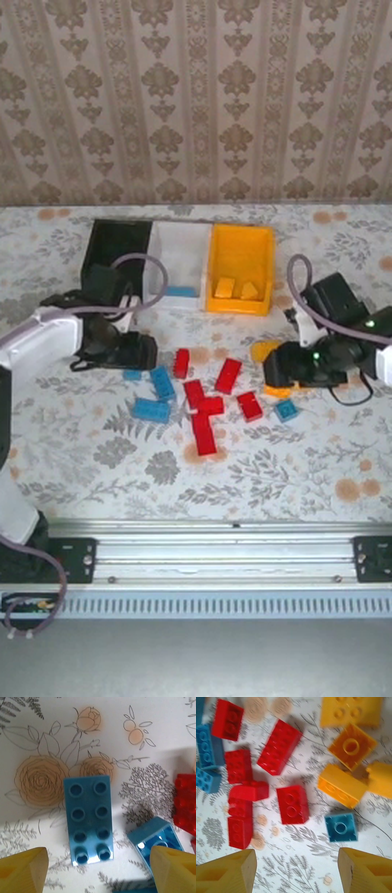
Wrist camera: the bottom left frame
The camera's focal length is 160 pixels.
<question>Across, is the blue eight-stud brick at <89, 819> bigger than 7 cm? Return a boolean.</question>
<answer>false</answer>
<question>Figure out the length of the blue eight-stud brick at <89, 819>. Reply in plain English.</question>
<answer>The estimated length of the blue eight-stud brick at <89, 819> is 6.2 cm.</answer>
